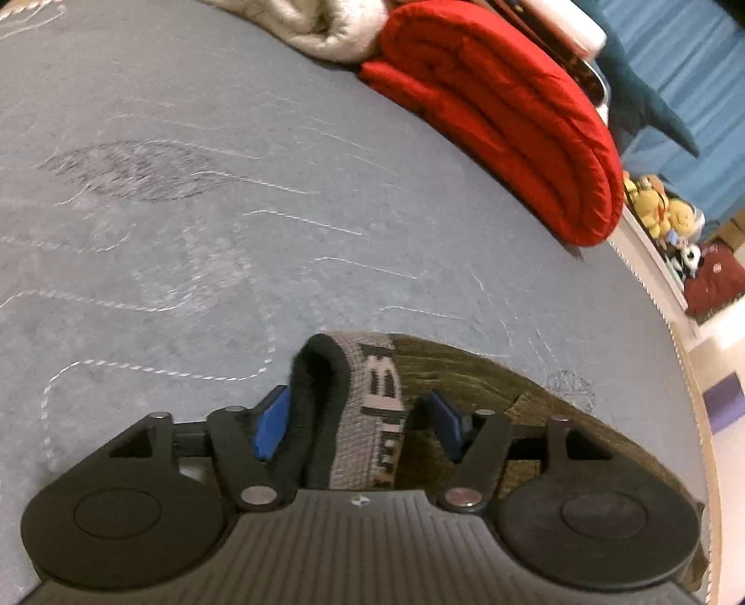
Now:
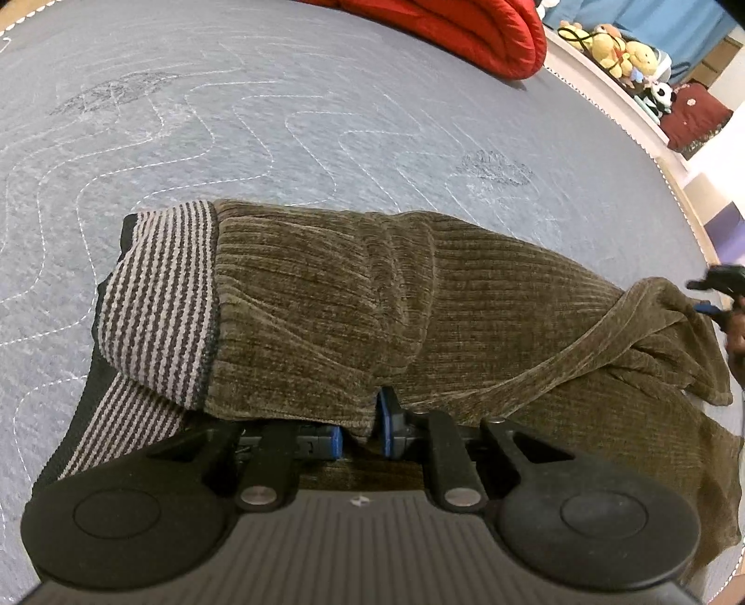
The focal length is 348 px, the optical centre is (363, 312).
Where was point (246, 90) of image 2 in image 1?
[321, 242]
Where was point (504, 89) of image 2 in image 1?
[567, 259]
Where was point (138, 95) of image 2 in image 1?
[167, 193]
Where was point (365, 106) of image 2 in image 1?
[460, 302]
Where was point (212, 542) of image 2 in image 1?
on the gripper
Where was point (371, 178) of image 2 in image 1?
hidden
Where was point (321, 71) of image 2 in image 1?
[411, 225]
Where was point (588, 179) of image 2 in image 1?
[628, 381]
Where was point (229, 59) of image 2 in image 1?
[302, 169]
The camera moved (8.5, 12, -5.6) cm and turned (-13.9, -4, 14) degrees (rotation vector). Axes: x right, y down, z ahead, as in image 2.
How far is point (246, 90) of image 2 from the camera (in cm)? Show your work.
Same point in image 1: (321, 242)
Lens distortion: too large to triangulate
Depth ≈ 27.7 cm
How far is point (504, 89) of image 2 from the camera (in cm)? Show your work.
Same point in image 1: (567, 259)
Lens distortion: too large to triangulate
Depth ≈ 53.0 cm
